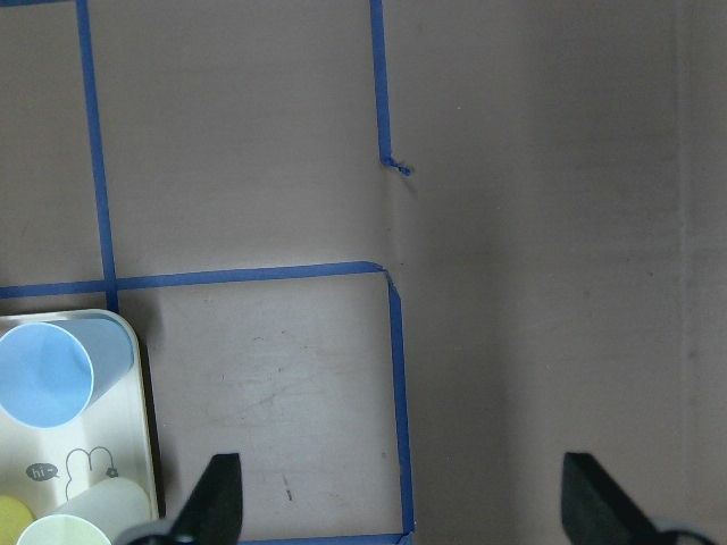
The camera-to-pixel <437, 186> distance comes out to 0.43 metres.
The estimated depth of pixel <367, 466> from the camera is 0.45 metres.
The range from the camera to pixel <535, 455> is 0.45 metres.
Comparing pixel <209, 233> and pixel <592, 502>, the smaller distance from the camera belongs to pixel <592, 502>.
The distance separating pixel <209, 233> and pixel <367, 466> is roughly 0.24 metres.
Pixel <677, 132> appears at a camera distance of 0.43 metres.
